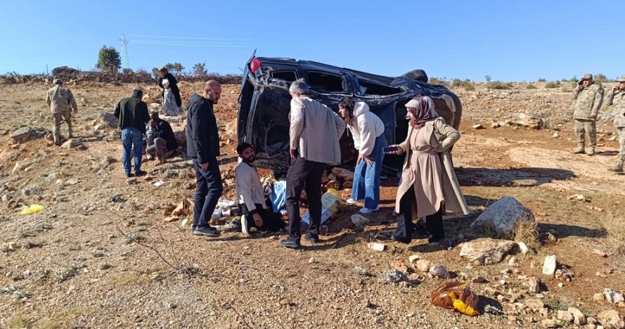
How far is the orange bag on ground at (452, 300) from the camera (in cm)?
330.3
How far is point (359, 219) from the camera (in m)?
5.16
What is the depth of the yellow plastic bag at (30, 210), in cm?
648.0
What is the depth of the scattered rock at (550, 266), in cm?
382.8
